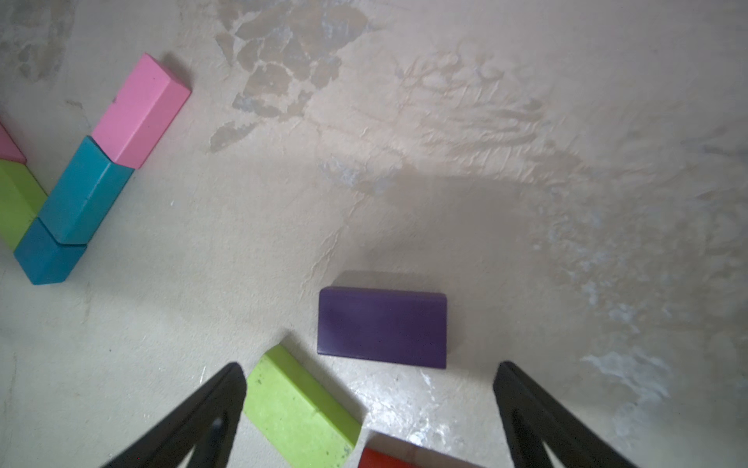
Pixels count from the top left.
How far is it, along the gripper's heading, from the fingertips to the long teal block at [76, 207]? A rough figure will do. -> 9 cm
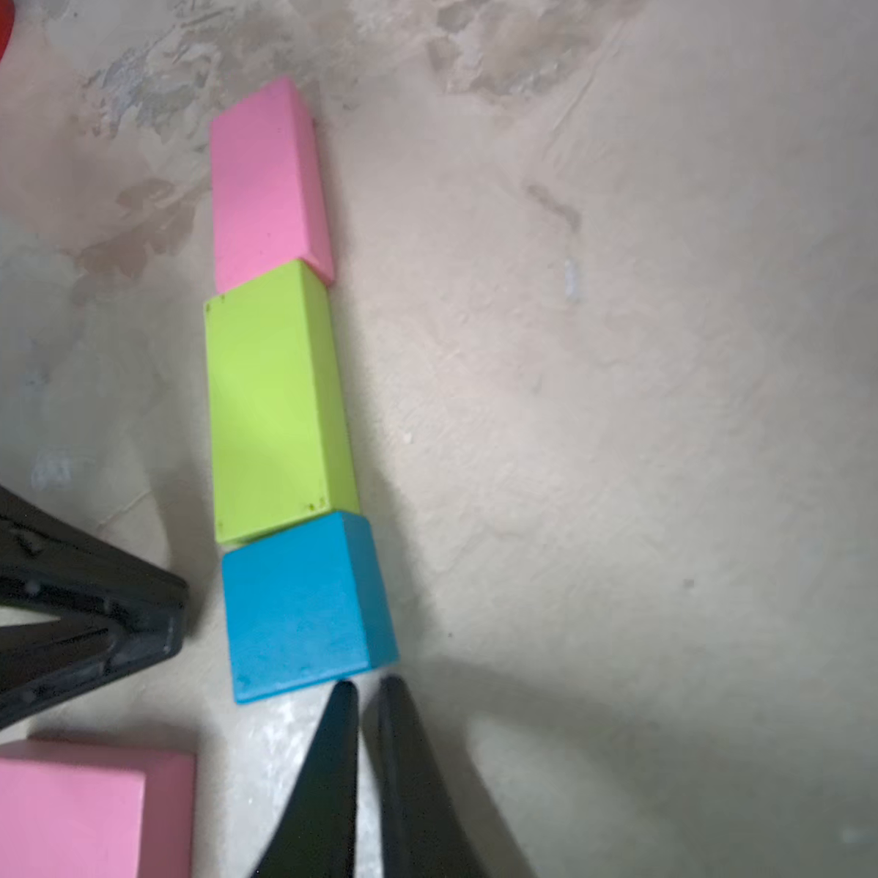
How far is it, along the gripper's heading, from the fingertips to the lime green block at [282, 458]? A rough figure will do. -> 3 cm
